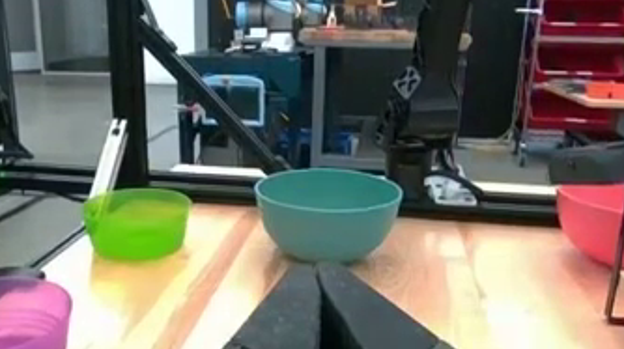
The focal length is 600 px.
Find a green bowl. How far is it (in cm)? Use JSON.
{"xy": [133, 219], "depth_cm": 66.1}
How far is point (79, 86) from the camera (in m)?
4.317
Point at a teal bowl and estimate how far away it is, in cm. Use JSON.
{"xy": [342, 226], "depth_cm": 56.4}
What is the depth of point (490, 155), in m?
4.447
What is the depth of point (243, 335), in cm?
7.6
